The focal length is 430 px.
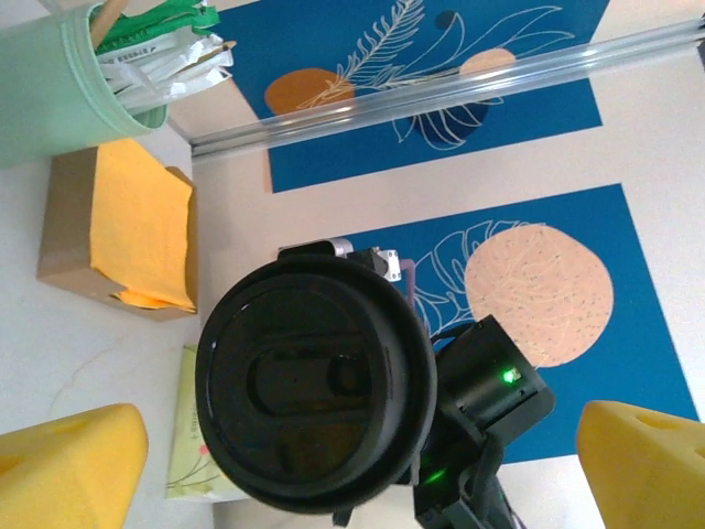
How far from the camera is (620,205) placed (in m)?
0.737

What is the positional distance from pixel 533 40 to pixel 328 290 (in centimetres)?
78.5

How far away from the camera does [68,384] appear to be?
43.1cm

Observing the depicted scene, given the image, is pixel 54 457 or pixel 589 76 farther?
pixel 589 76

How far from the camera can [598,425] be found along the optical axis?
87 millimetres

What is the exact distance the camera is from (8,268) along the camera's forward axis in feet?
1.276

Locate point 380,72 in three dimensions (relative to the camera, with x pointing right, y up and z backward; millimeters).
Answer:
(48, 336, -758)

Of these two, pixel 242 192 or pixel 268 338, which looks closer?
pixel 268 338

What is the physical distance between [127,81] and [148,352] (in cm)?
36.7

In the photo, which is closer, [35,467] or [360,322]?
[35,467]

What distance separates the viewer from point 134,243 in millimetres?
519

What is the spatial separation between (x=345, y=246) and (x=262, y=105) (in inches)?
25.07

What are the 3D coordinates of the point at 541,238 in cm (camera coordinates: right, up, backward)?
(32.5, 4.4, -74.5)

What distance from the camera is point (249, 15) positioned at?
0.604 m

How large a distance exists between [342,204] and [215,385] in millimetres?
683

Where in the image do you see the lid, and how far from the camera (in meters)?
(314, 397), 0.135 meters

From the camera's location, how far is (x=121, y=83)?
1.147 feet

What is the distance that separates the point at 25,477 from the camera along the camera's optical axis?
0.209 feet
